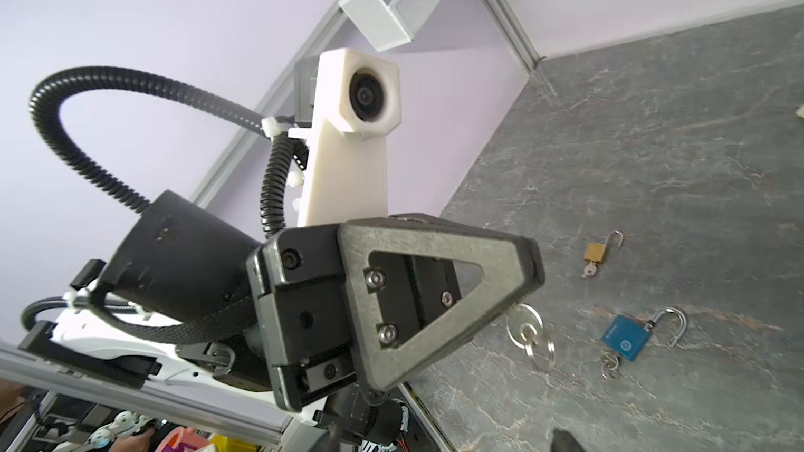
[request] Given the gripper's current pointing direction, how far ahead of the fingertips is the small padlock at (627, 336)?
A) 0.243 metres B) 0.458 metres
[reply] A)
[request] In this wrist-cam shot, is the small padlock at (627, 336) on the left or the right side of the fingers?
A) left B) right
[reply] B)
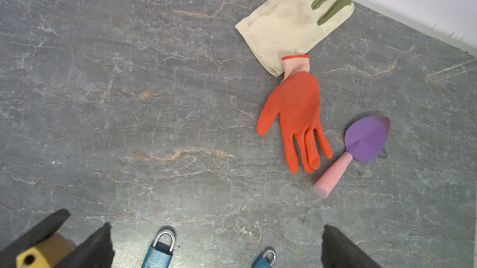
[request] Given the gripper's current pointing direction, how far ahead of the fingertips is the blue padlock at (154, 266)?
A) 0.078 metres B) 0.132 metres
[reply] B)
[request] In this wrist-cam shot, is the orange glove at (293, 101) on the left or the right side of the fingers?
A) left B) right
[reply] B)
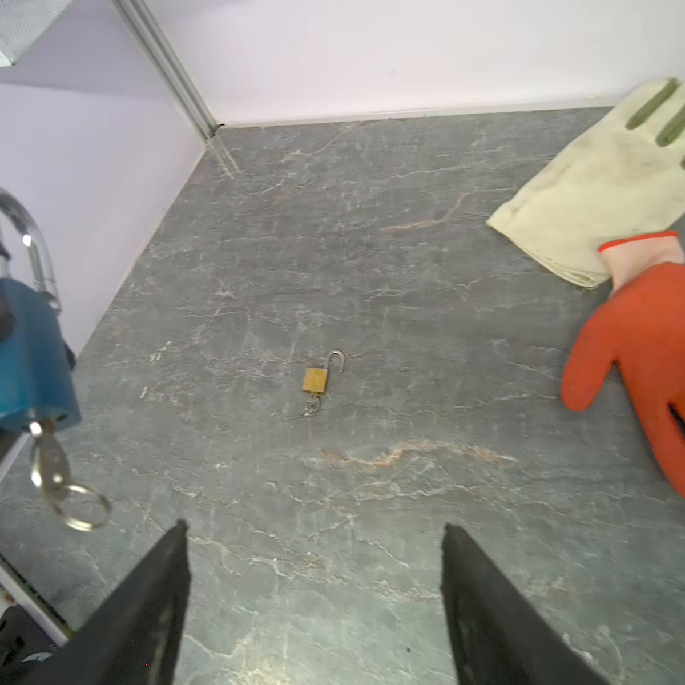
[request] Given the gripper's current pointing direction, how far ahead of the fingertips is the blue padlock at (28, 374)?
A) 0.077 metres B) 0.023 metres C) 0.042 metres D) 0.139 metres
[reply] B)
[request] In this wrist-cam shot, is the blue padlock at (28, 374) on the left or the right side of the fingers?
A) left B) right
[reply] A)
